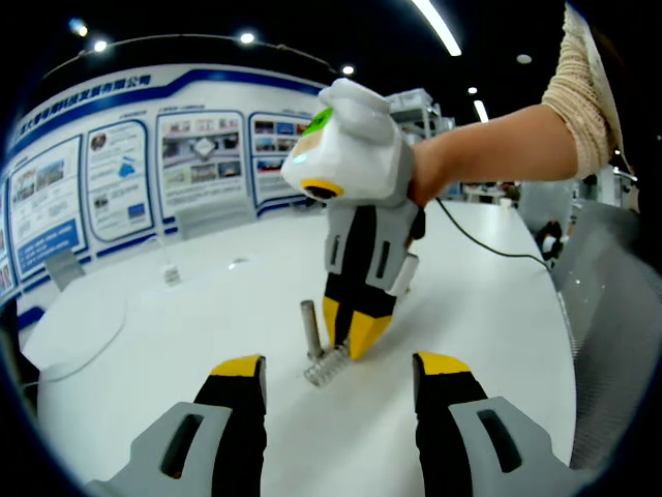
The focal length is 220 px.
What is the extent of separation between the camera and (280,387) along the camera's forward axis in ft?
0.489

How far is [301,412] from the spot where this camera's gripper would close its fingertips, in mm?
62

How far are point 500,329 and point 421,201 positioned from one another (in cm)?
16.6

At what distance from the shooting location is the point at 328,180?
119 mm

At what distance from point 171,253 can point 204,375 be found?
2.200 ft

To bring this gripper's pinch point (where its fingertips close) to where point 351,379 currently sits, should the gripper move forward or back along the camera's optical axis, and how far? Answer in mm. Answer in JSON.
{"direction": "forward", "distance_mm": 41}

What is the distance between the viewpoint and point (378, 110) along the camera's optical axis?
0.102 m

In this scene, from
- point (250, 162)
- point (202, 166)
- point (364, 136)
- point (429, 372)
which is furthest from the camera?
point (250, 162)

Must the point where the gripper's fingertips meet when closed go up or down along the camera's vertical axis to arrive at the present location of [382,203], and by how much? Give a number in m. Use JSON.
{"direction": "up", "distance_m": 0.094}

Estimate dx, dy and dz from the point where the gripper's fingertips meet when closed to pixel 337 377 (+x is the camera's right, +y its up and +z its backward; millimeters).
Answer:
(-1, -42, -44)

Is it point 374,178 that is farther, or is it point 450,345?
point 450,345

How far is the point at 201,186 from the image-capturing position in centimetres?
171.5

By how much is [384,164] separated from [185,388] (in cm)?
23.7

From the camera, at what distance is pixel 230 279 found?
1.221 ft

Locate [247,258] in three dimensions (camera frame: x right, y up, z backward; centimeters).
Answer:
(-20.6, -1.0, -49.1)

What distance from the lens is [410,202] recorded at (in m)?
0.139

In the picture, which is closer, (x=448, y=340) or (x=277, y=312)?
(x=448, y=340)

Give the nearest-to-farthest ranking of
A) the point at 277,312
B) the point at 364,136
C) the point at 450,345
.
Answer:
the point at 364,136 < the point at 450,345 < the point at 277,312

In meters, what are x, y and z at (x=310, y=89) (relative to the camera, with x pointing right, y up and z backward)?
(-0.322, 2.180, -2.310)

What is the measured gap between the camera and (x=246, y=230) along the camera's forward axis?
0.865m

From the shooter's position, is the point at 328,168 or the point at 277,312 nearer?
the point at 328,168

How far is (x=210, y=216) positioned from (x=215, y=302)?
2.672ft

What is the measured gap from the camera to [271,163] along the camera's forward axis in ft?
7.238

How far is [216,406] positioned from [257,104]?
2629 mm

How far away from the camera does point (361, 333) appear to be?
0.159 metres

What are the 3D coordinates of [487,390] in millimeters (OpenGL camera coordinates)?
(119, -106, -115)

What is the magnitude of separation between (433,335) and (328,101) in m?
0.218
